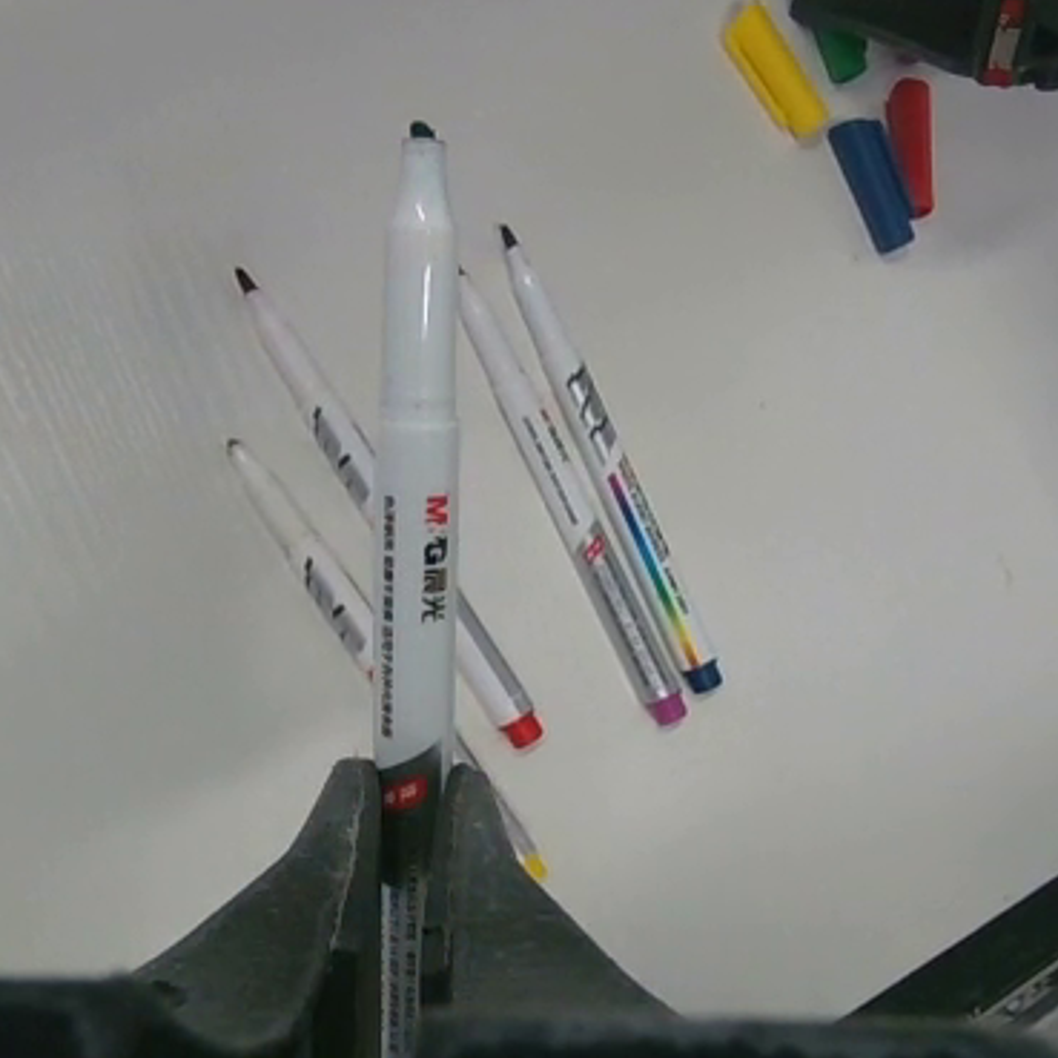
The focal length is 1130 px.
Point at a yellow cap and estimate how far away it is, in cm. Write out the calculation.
Location: (764, 58)
Edges: (735, 13), (814, 136)
Apparent size = √((814 − 735)² + (136 − 13)²) = 146 px
Actual size ≈ 4.2 cm
Depth = focal length × actual size ÷ apparent size = 1130 × 4.2 ÷ 146 = 32.5 cm
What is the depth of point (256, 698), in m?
0.263
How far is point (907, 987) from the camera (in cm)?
33.4
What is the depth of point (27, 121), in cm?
25.4
